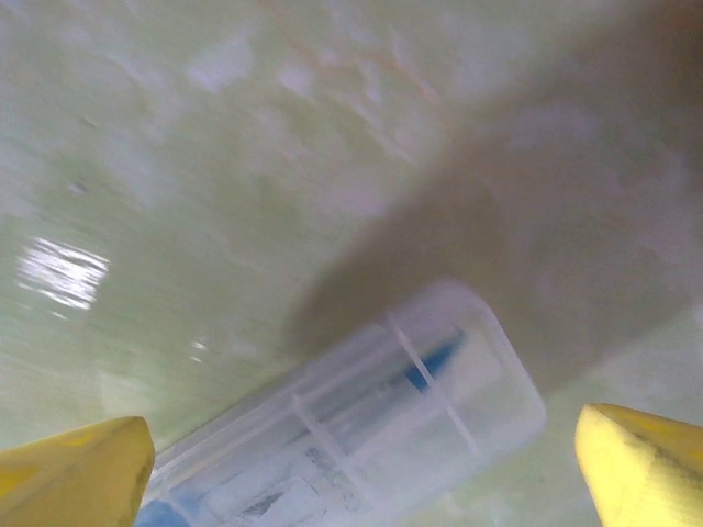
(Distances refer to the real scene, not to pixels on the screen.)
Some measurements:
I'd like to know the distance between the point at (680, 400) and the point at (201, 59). approx 15.4 cm
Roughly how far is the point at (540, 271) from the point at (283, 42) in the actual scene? Around 7.9 cm.
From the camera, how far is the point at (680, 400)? I'd say 12.4 cm.
